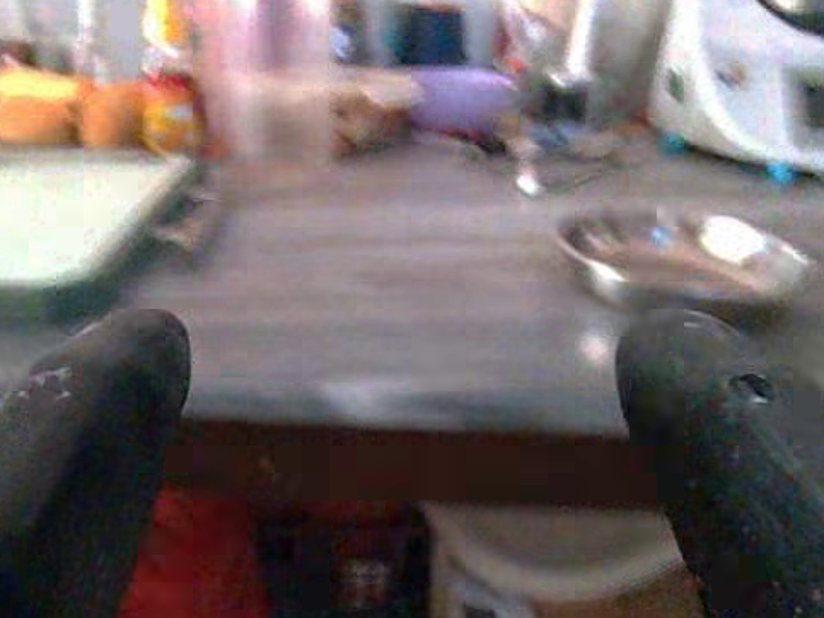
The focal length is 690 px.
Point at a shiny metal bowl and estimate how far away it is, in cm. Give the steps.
Position in the image: (657, 258)
Edge pixels: (565, 253), (810, 272)
Span in pixels = √((810 − 565)² + (272 − 253)²) = 246 px
Physical span ≈ 13.3 cm
Depth = focal length × physical span ÷ span in pixels = 690 × 13.3 ÷ 246 = 37.3 cm
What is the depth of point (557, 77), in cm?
76.7
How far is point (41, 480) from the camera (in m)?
0.06
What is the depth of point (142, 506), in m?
0.08
